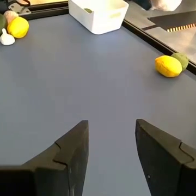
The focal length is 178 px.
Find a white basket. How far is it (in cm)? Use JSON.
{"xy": [98, 13], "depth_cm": 53.5}
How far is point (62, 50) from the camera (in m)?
0.506
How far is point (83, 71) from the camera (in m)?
0.457
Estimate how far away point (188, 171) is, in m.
0.061
